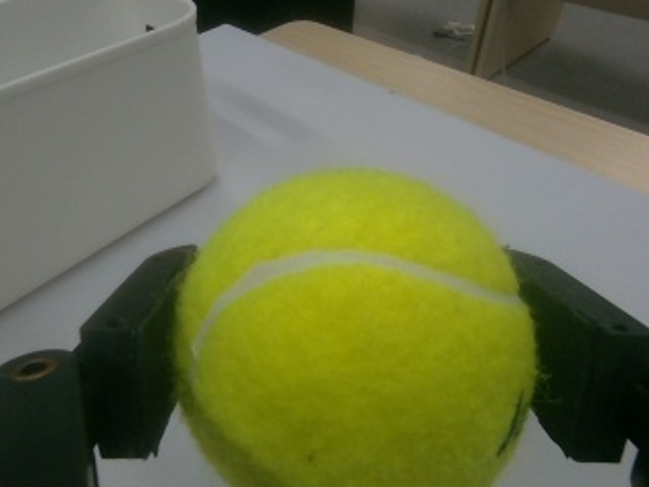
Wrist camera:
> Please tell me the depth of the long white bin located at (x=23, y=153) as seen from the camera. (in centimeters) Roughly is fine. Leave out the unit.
16
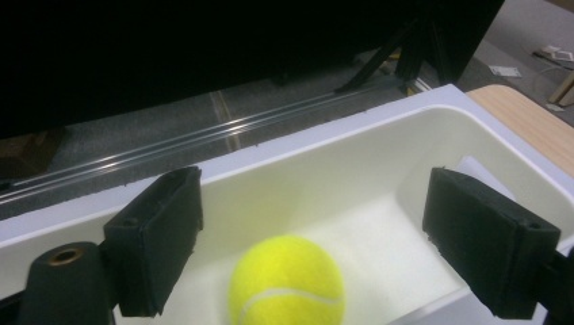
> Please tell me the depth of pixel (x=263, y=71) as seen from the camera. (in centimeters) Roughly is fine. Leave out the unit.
116
